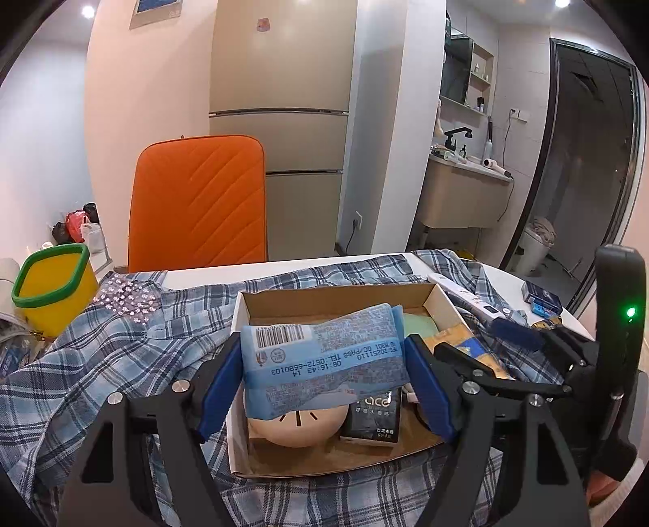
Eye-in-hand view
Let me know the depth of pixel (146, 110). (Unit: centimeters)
approximately 89.4 centimeters
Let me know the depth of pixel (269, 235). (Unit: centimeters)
approximately 104.6 centimeters
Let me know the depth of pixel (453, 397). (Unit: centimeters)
approximately 6.5 centimeters
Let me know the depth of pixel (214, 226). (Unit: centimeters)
approximately 49.3 centimeters
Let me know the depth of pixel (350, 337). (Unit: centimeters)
approximately 10.2 centimeters
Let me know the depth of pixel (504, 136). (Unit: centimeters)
approximately 136.6 centimeters
